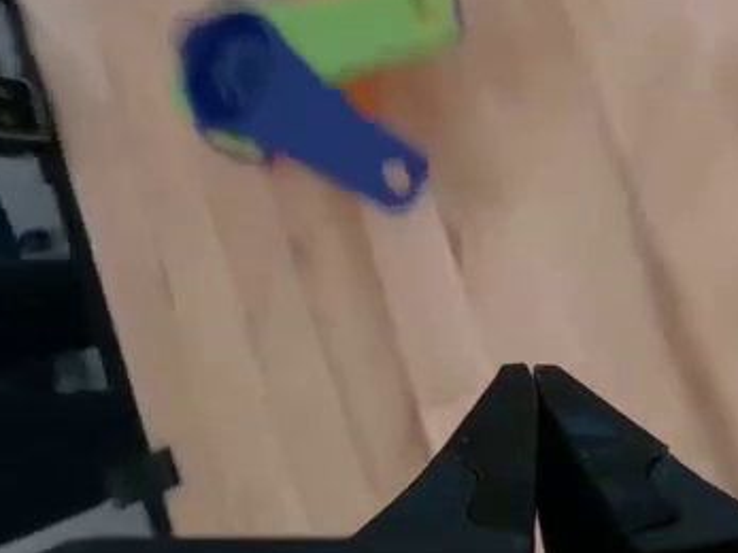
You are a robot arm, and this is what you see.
Estimate the camera's range to the green handle seen at x=362, y=13. Tell me briefly.
The z-distance from the camera to the green handle seen at x=362, y=13 is 0.287m.
Estimate the camera's range to the spot at x=439, y=366. Tell me briefly.
The z-distance from the camera to the spot at x=439, y=366 is 0.346m.
Estimate the camera's range to the spot at x=107, y=18. Tell me briefly.
The z-distance from the camera to the spot at x=107, y=18 is 0.460m.
